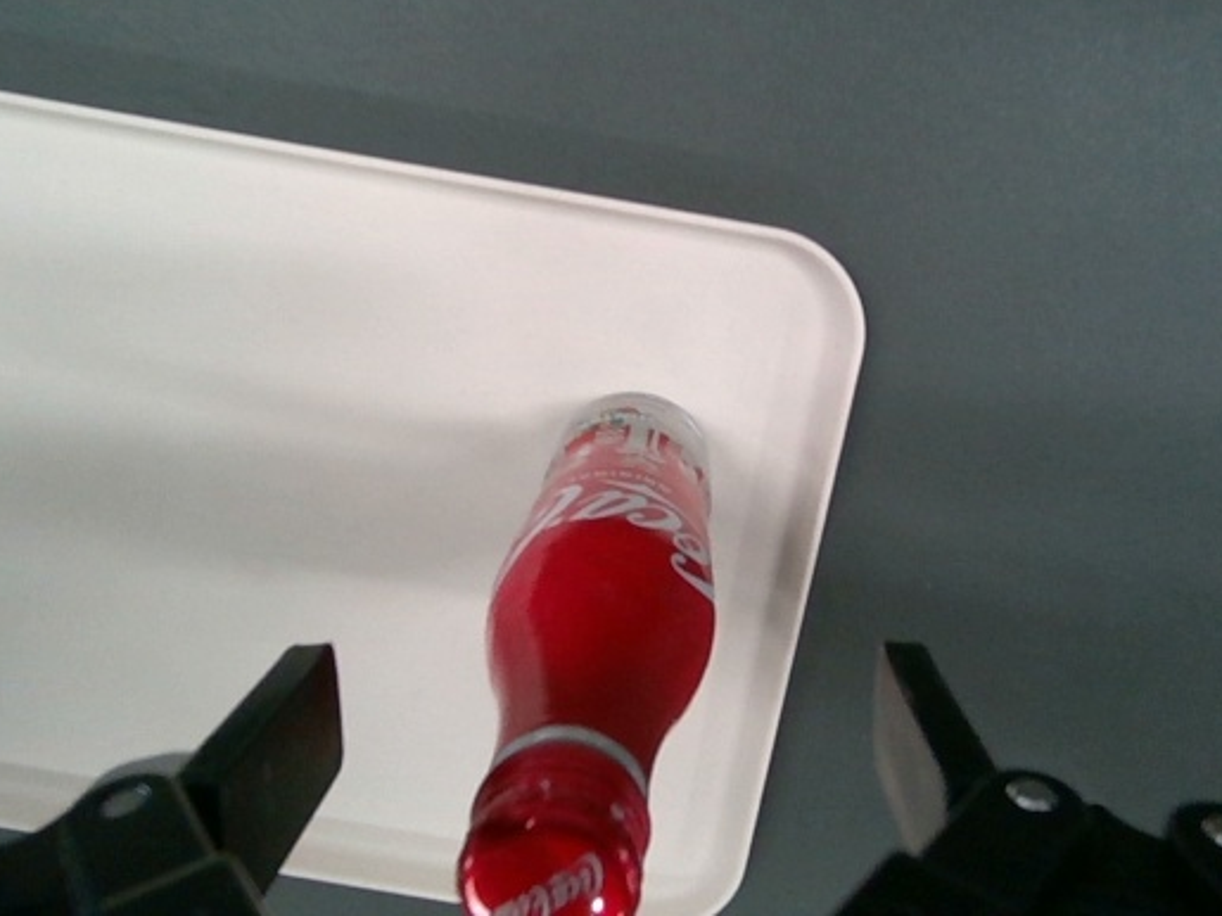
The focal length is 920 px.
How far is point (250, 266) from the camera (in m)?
0.298
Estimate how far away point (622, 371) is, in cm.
30.5
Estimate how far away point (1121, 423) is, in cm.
31.0
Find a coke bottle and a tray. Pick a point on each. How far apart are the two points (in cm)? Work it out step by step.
Coke bottle: at (603, 658), depth ≈ 16.8 cm
Tray: at (174, 492), depth ≈ 31.4 cm
Offset in the image plane ≈ 15.7 cm
Depth offset = 31.4 − 16.8 = 14.6 cm
Total distance = √(offset in the image plane² + depth offset²) = √(15.7² + 14.6²) = 21.4 cm
